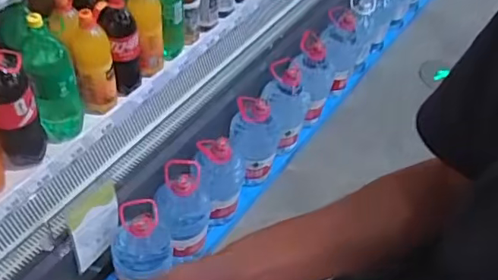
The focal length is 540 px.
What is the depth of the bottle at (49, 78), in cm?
124.9
